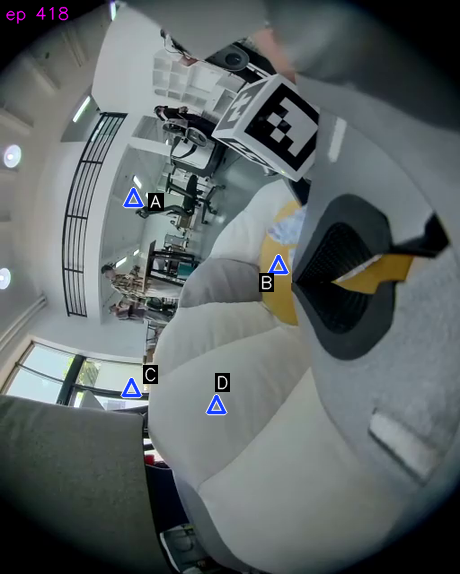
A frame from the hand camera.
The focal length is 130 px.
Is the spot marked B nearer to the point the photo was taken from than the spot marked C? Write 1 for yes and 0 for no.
1

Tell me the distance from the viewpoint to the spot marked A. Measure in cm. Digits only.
385.9

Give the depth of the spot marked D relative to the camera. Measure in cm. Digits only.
17.1

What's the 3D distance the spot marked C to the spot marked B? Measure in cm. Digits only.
395.4

